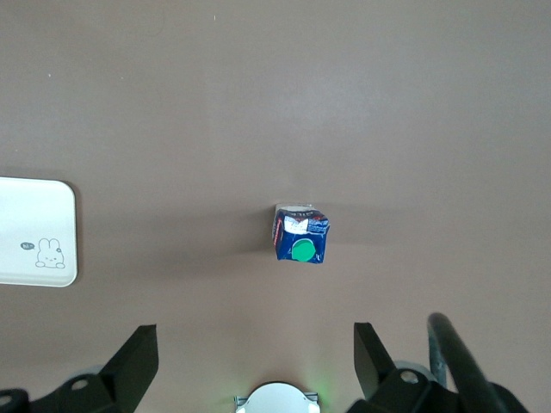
### closer one? the point at (160,37) / the point at (24,345)
It's the point at (160,37).

### what depth is the point at (207,251) at
Roughly is fine.
Roughly 678mm.

### Depth estimate for the point at (504,95), please. Roughly is fine.
About 628mm from the camera.

### What depth would a depth sensor at the camera report for the point at (378,102)? Roughly is fine.
About 629mm from the camera.

### The point at (378,102) from the point at (160,37), distance? Roughly is fine.
~421mm

### Find the distance between the point at (2,283) and the camera. Roughly is fine.
Approximately 684mm.

